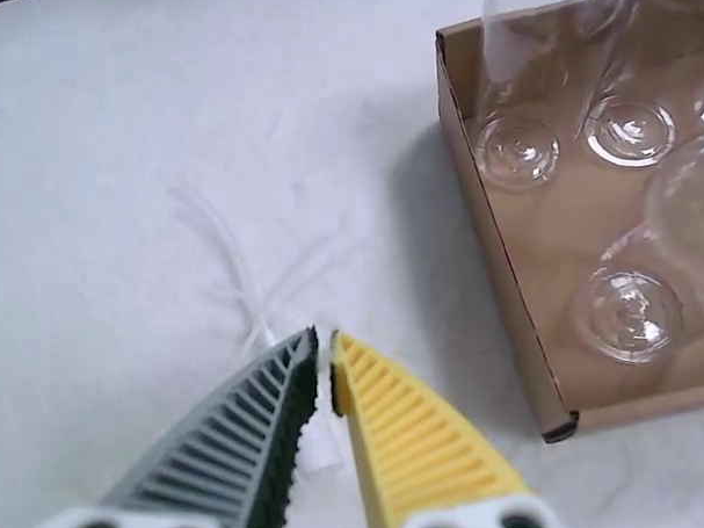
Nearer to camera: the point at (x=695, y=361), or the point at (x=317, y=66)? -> It looks like the point at (x=695, y=361) is nearer.
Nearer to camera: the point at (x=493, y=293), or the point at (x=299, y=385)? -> It looks like the point at (x=299, y=385) is nearer.
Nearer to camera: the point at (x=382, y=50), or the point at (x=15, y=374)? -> It looks like the point at (x=15, y=374) is nearer.
